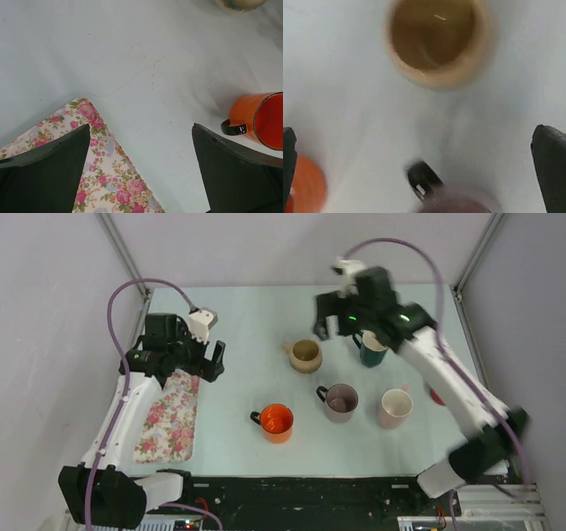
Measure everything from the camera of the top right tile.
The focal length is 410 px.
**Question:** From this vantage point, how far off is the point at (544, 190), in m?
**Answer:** About 0.140 m

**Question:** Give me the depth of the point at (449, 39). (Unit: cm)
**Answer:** About 41.6 cm

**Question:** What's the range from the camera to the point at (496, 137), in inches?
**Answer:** About 16.3 in

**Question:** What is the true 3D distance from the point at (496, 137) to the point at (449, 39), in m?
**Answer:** About 0.110 m

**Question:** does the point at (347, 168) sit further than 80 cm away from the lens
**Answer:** No

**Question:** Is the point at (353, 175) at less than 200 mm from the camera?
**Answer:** No

